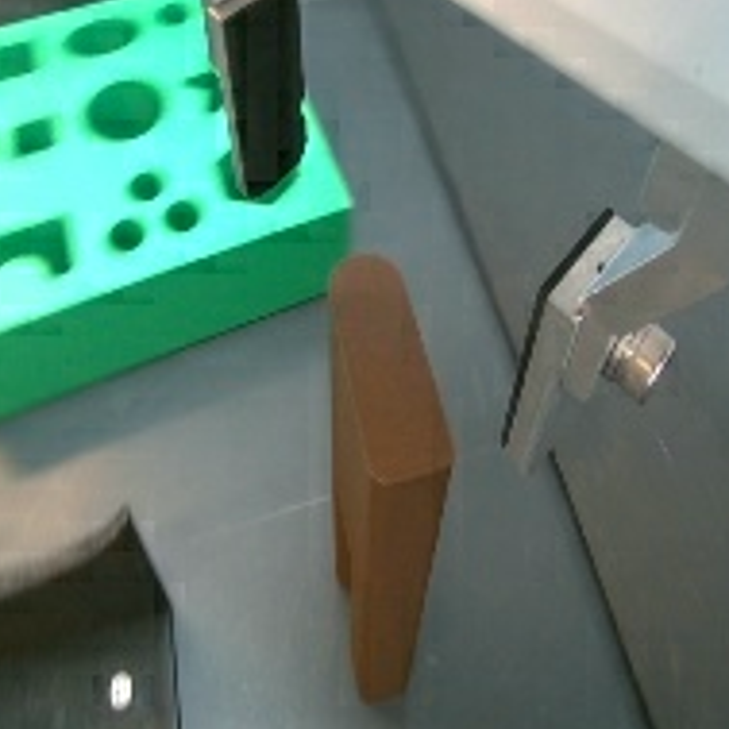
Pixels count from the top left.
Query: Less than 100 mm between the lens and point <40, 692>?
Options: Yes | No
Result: No
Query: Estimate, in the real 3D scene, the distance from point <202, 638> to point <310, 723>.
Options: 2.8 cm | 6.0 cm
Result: 6.0 cm
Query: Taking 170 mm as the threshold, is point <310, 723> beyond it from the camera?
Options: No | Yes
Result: Yes
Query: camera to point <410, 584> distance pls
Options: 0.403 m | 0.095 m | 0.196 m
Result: 0.196 m
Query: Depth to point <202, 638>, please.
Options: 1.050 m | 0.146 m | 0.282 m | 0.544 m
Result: 0.282 m
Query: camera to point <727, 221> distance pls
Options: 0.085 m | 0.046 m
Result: 0.085 m
